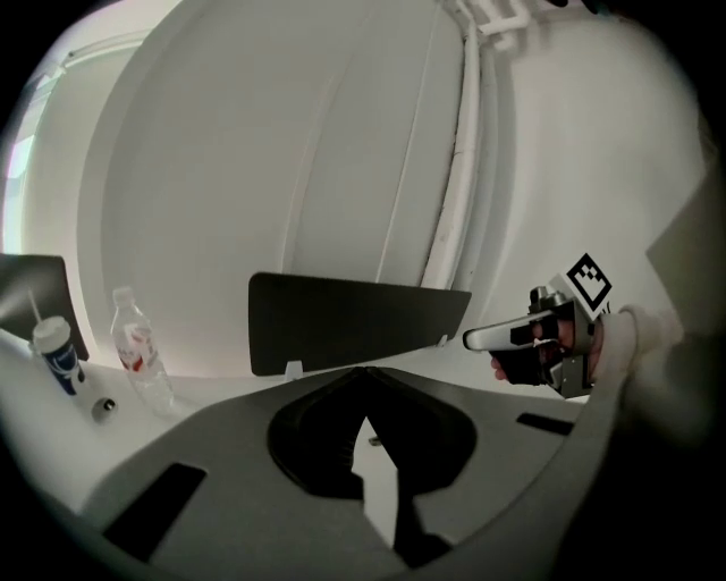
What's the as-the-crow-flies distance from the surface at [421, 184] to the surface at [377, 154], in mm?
202
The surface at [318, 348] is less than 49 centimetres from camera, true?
yes
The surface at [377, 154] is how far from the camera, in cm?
41.8
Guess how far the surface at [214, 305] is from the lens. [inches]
12.4
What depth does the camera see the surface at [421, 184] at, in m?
0.533
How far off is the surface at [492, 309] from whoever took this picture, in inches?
33.1
